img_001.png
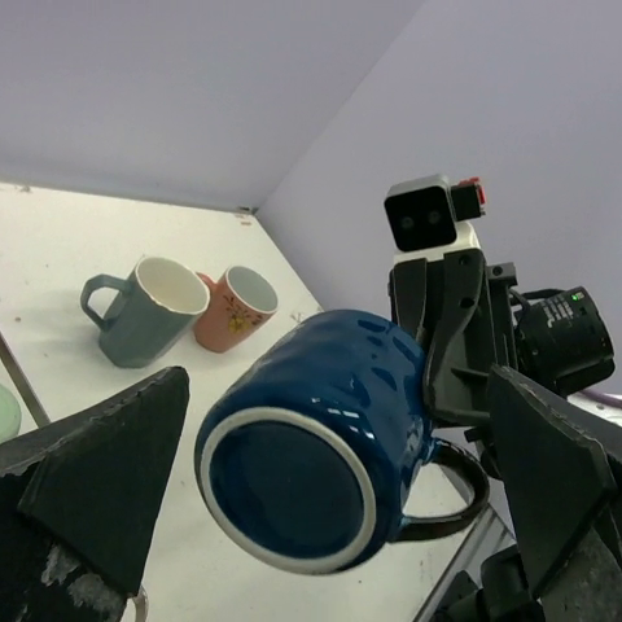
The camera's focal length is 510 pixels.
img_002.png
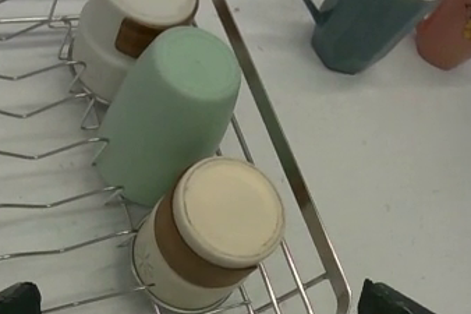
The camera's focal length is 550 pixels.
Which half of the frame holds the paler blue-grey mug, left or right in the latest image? Right.
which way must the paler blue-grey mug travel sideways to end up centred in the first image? Right.
